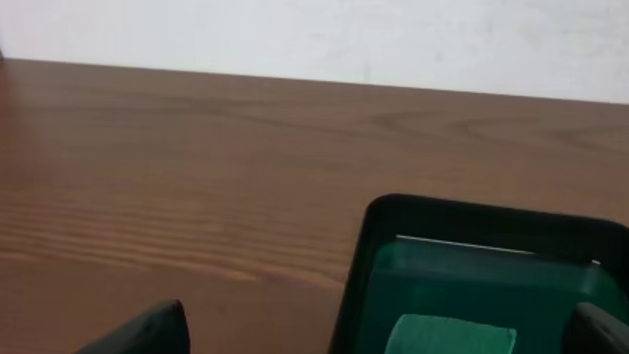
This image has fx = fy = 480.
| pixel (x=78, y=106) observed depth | 571 mm |
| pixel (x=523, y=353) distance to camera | 269 mm |
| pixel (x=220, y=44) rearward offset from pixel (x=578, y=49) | 99 mm |
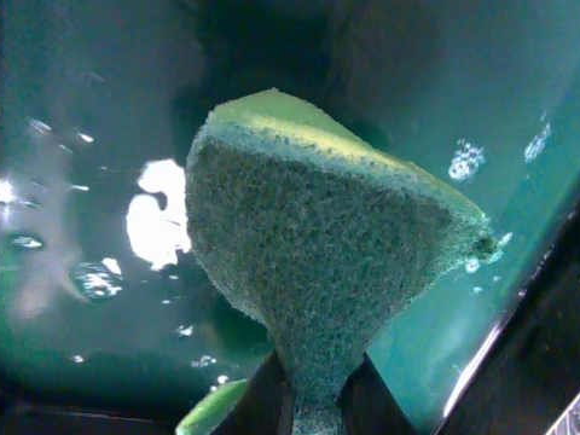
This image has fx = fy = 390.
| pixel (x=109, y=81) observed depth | 104 mm |
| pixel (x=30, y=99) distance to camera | 104 mm |
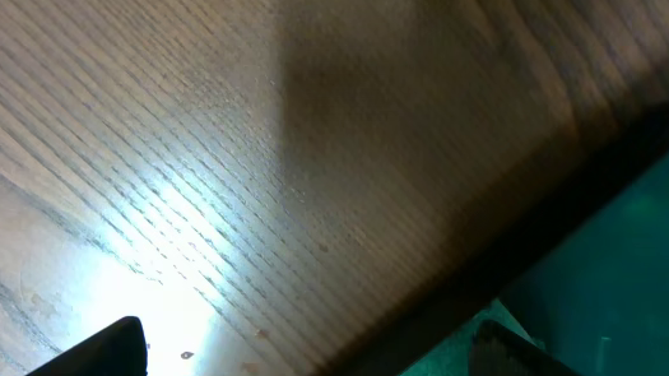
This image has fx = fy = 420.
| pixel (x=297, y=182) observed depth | 188 mm |
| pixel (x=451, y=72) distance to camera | 186 mm |
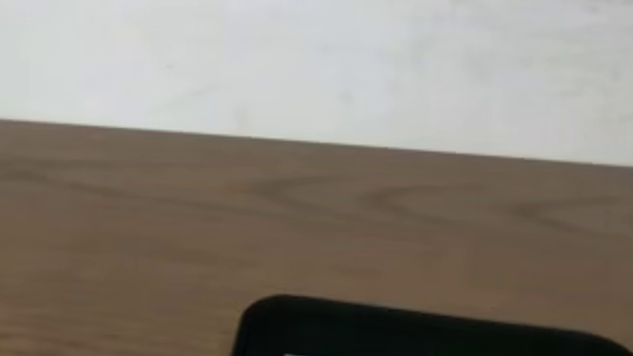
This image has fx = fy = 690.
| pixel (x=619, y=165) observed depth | 629 mm |
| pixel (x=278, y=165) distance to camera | 575 mm |
